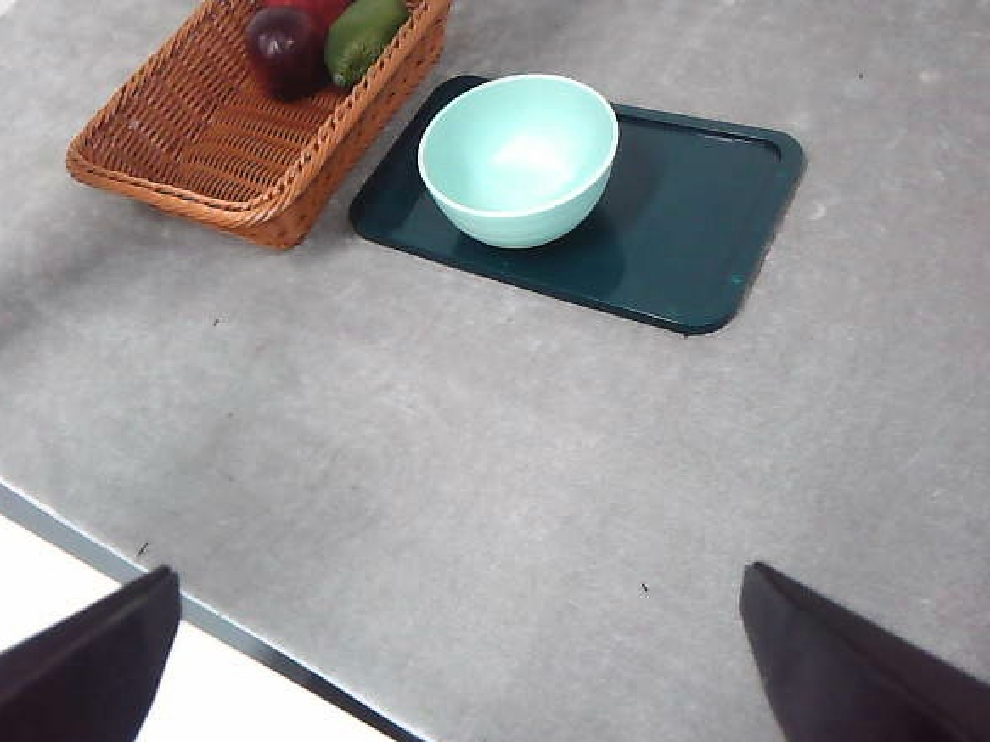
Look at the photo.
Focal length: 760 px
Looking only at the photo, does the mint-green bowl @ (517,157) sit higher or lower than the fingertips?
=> The mint-green bowl @ (517,157) is higher in the photo.
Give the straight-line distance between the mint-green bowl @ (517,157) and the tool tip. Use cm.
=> Around 43.1 centimeters, I'd say.
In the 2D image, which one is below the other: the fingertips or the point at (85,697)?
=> In the 2D image, the point at (85,697) is below the fingertips.
